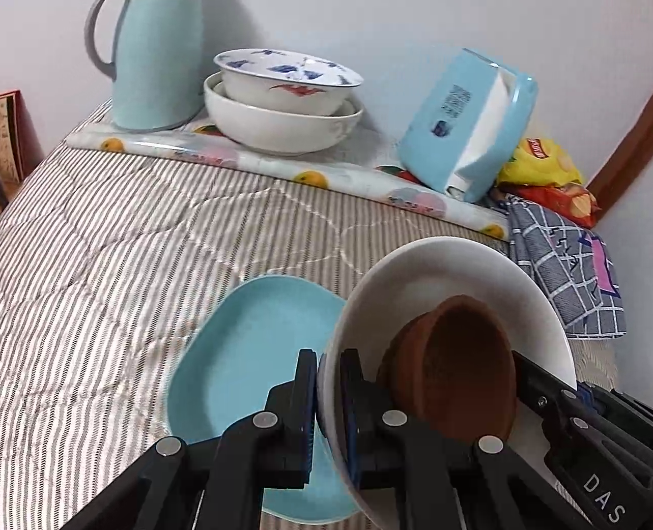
measured depth of the surface at (560, 354) (cm)	11.5
the surface at (187, 338) distance from viewpoint (cm)	21.2
Distance (the surface at (187, 338), the surface at (192, 309)) (cm)	2.5
farther target (the surface at (197, 315), the surface at (84, 125))	surface at (84, 125)
sensor-to-surface at (187, 342) distance (cm)	21.1
camera proximity the surface at (192, 309) vs the surface at (450, 279)	surface at (450, 279)
